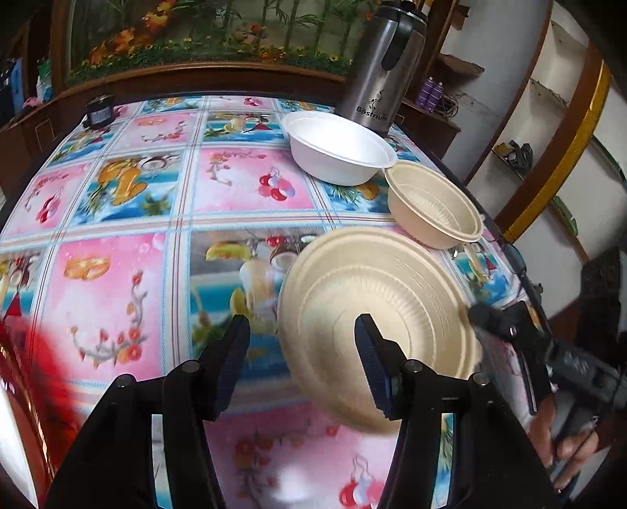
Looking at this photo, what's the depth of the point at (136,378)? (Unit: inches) 4.5 inches
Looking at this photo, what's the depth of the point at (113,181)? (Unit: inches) 8.3 inches
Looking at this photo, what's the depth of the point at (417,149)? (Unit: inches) 19.0 inches
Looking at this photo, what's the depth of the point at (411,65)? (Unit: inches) 12.4 inches
